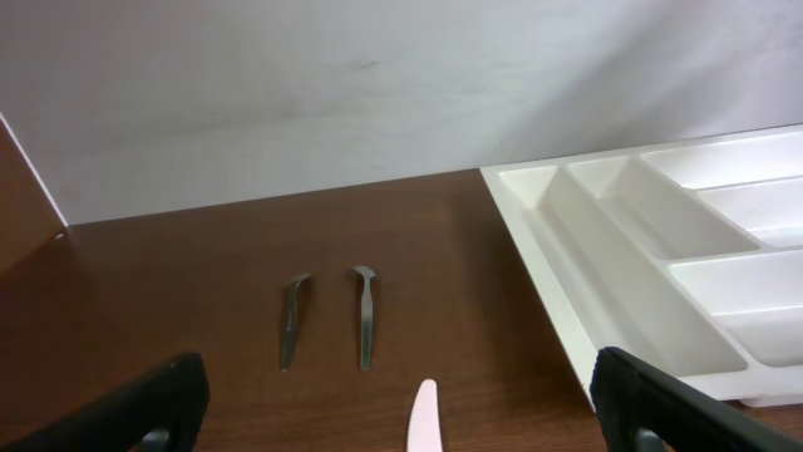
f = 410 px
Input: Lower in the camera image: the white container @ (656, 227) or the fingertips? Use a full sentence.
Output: The fingertips are lower in the camera image.
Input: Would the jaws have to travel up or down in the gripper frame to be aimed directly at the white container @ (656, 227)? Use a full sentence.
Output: In the tool frame, the vertical direction toward the white container @ (656, 227) is down.
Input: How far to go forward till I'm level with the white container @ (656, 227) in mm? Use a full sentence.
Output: The remaining forward travel before the fingers are even with the white container is 298 millimetres.
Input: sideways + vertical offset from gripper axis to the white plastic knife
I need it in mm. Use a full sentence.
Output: Before approaching the white plastic knife, the arm must first move 15 millimetres right and 162 millimetres down.
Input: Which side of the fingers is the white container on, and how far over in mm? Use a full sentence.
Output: Relative to the jaws, the side-to-side position of the white container is 257 millimetres right.
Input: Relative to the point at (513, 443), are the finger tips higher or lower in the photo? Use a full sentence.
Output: The finger tips are higher in the photo.
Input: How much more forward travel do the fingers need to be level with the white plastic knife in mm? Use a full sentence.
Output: Counting only the direction the gripper points, the white plastic knife is ahead of the jaw tips by 112 millimetres.
